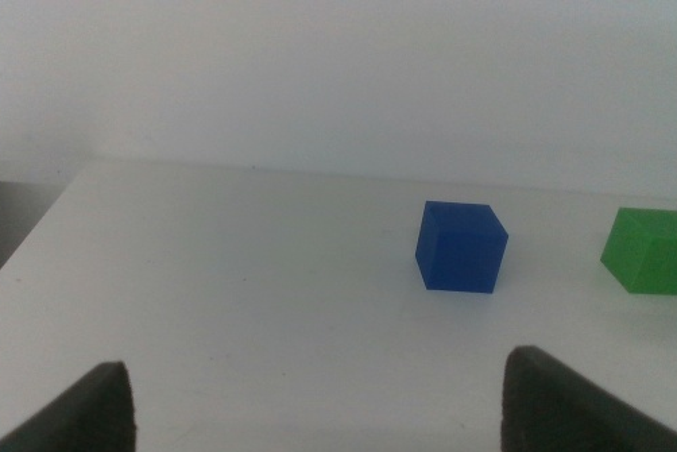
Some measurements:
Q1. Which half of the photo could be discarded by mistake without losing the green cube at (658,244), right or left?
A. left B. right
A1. A.

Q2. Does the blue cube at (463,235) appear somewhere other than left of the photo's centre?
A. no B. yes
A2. B.

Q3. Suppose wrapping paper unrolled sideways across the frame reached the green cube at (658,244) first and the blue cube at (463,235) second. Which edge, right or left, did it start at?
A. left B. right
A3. B.

